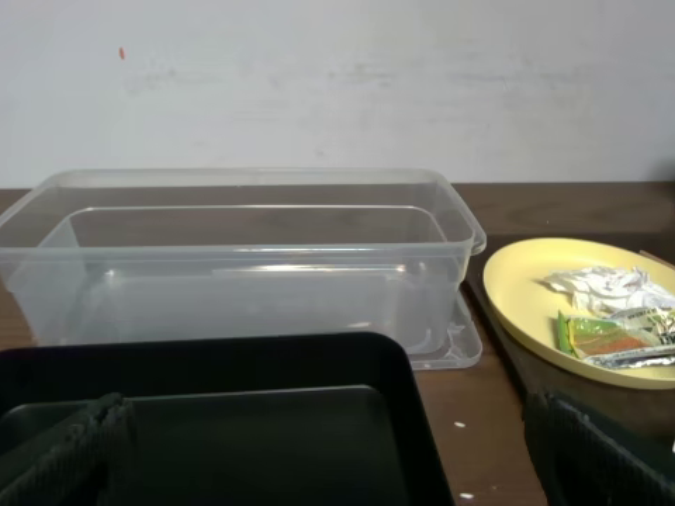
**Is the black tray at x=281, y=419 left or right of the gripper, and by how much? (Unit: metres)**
0.029 metres to the left.

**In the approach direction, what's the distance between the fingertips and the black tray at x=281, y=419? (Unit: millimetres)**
144 millimetres.

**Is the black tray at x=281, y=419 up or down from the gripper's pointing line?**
Down.

